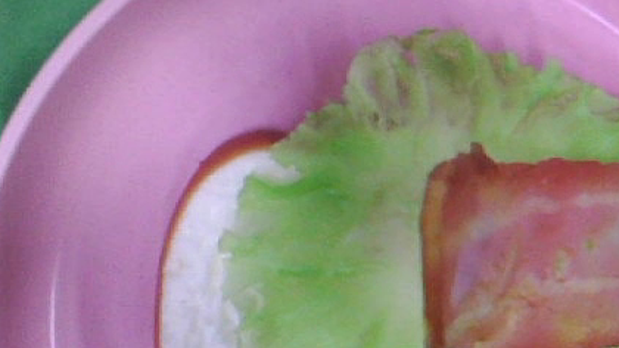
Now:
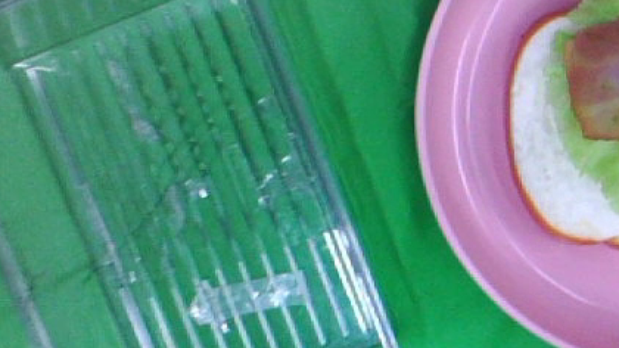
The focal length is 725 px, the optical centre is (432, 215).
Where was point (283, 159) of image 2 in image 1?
out of view
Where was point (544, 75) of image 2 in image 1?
[222, 249]
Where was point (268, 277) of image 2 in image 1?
out of view
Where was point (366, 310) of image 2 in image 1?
out of view
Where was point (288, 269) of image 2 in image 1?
out of view
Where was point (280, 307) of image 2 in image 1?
out of view
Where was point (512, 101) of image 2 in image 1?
[164, 284]
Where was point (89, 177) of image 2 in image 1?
out of view
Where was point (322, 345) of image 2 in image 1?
out of view
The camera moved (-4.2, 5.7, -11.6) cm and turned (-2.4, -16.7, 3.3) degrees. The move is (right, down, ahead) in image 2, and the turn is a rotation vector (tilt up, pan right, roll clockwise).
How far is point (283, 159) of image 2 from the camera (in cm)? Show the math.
In image 1: out of view, so can't triangulate
Depth by eye ≈ 32.0 cm
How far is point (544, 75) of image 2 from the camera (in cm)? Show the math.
In image 1: (222, 249)
Lens distortion: small
Without the rotation = (222, 249) rotated by (2.4, 16.7, -3.3) degrees = (440, 223)
Parallax in y = 223 - 75 = 148 px
Pixels from centre = 223 - 215 = 8 px
Depth = (focal length * move down - pixels from centre * move ahead) / parallax = (725 * 5.7 - 8 * (-11.6)) / 148 = (4132.5 - (-92.8)) / 148 = 4225.3 / 148 = 28.5 cm
